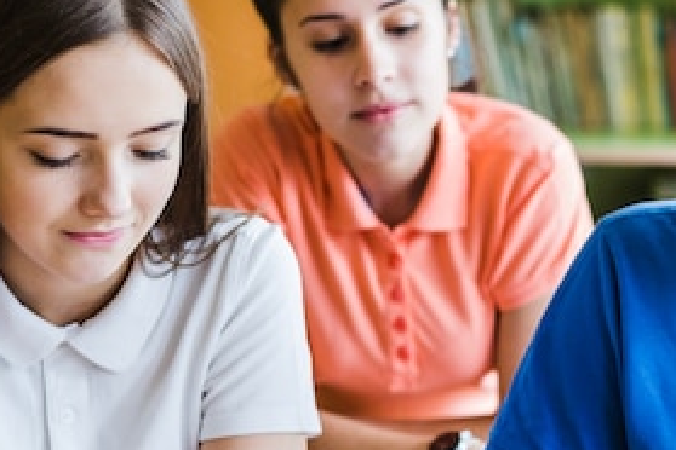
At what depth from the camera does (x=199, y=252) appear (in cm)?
168

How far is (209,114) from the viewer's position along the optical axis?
170cm

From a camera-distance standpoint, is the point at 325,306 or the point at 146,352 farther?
the point at 325,306

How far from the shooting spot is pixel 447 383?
7.96 ft

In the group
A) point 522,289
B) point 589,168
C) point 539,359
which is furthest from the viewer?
point 589,168

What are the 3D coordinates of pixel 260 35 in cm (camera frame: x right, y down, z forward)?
(-17, -42, 411)

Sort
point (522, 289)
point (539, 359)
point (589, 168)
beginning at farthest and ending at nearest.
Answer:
1. point (589, 168)
2. point (522, 289)
3. point (539, 359)

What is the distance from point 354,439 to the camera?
2115 millimetres

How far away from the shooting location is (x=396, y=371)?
2.41 metres

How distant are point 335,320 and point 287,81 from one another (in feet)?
1.13

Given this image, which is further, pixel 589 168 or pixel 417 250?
pixel 589 168

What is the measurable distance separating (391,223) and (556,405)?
3.25ft

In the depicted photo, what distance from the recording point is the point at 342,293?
2.40 meters

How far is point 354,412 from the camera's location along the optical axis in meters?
2.43

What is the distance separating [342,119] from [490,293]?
0.97 ft

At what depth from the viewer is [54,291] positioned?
1.65 meters

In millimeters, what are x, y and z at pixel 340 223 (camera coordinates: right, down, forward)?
(3, -1, 2411)

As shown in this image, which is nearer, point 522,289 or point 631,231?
point 631,231

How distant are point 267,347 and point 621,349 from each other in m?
0.33

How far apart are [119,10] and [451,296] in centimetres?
94

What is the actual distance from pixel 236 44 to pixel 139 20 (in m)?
2.53

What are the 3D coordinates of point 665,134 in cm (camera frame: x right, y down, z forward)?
(75, -21, 422)

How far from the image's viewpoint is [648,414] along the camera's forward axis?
1438 millimetres
